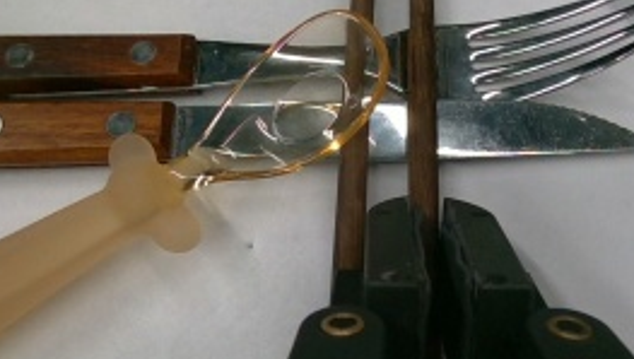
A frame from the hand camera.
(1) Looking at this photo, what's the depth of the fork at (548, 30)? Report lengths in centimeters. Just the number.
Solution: 12.4
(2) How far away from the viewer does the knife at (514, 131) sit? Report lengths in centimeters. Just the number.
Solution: 11.7
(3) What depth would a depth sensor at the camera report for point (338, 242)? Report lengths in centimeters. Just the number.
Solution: 10.9
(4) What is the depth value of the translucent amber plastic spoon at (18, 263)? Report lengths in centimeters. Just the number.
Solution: 9.9
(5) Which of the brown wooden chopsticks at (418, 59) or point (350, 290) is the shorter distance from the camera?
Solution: point (350, 290)
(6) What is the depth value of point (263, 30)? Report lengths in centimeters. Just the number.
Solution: 13.2
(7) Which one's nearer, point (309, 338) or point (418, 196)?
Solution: point (309, 338)
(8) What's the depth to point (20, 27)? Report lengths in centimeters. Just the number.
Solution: 13.7
